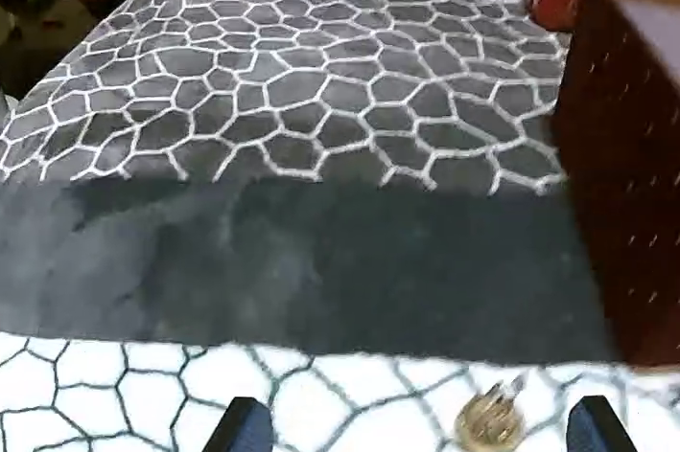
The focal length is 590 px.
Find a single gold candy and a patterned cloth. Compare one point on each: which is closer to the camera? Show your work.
Single gold candy: pixel (490, 421), depth ~ 17.9 cm
Patterned cloth: pixel (269, 95), depth ~ 29.7 cm
Compare the depths: 17.9 < 29.7
Closer to the camera: single gold candy
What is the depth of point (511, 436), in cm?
17.6
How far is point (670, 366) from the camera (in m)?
0.192
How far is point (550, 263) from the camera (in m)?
0.228
